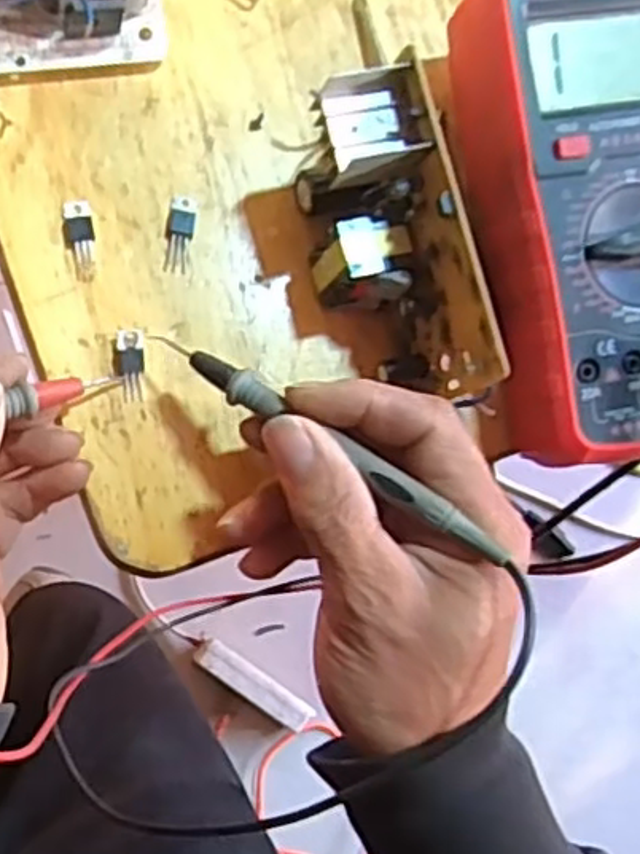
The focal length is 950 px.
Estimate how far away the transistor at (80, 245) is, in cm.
36.1
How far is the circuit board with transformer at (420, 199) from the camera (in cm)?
34.6
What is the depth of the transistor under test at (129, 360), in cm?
35.9
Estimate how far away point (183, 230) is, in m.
0.364
